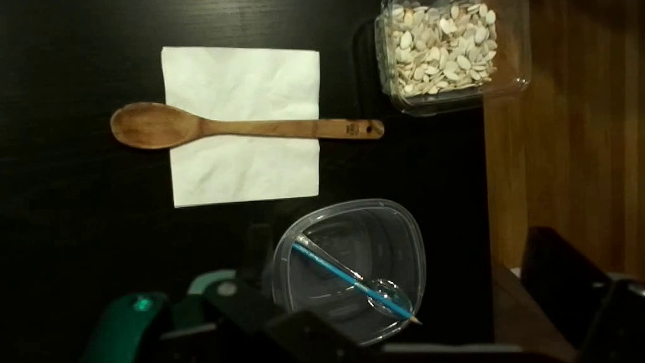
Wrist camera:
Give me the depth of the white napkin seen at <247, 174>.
51.5 centimeters
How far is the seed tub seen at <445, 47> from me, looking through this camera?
56.3 centimeters
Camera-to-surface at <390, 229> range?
52.1 centimeters
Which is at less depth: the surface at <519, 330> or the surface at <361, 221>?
The surface at <361, 221>
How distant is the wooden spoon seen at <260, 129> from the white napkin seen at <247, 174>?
5.1 centimeters
